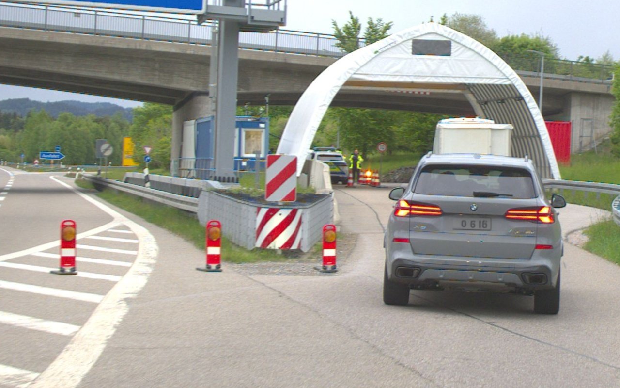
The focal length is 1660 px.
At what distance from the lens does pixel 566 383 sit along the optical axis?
40.1ft

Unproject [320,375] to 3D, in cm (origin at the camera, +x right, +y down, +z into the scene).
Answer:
(8, 131, 1215)

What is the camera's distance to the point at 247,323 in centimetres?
1594

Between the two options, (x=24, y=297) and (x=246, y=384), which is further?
(x=24, y=297)

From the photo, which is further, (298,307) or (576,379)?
(298,307)

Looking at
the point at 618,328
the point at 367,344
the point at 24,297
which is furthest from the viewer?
the point at 24,297

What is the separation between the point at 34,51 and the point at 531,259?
6364 cm

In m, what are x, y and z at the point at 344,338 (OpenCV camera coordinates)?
(0.30, 1.28, 14.79)

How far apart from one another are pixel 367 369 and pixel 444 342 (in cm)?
239

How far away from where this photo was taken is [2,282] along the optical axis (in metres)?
20.7

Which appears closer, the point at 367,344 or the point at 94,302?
the point at 367,344

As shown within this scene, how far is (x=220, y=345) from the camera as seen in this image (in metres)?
13.9

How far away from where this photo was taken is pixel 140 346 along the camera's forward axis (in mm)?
13762

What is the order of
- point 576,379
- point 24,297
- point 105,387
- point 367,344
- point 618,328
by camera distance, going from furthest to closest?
point 24,297, point 618,328, point 367,344, point 576,379, point 105,387

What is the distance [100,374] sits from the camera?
11992mm

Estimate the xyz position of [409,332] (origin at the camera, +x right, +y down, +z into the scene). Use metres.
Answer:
(0.93, 1.29, 15.59)

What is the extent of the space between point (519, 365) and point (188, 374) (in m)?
2.92

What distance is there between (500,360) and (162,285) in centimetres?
786

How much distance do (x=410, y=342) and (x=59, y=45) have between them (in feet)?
218

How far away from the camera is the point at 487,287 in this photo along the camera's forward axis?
17.5 m

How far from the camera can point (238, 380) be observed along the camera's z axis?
38.8 ft

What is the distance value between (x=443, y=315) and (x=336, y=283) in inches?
158

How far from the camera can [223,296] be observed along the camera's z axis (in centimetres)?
1909
